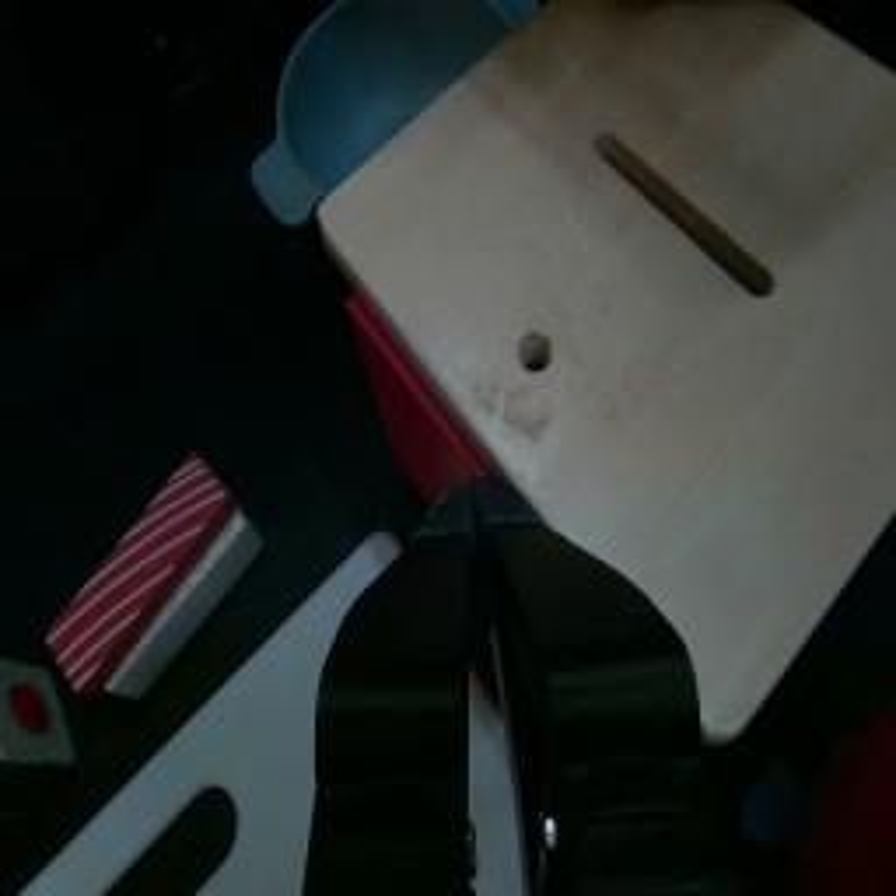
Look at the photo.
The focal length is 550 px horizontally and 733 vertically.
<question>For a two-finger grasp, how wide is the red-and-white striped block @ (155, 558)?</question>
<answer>My estimate is 1.1 inches.</answer>
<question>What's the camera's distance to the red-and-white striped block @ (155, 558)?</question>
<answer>The camera is 8.5 inches from the red-and-white striped block @ (155, 558).</answer>
